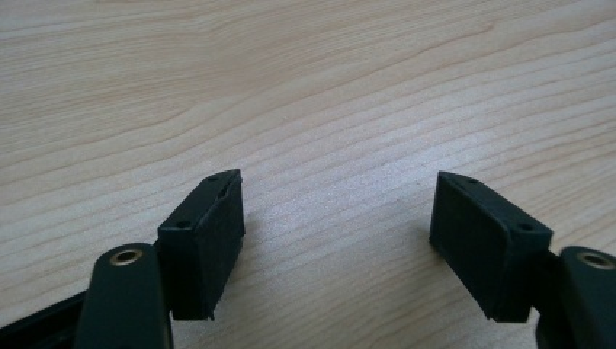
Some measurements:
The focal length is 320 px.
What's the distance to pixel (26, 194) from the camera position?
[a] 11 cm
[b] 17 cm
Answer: a
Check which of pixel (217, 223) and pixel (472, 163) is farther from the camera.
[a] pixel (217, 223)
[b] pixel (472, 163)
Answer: b
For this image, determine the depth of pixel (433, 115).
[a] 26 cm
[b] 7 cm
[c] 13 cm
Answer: c
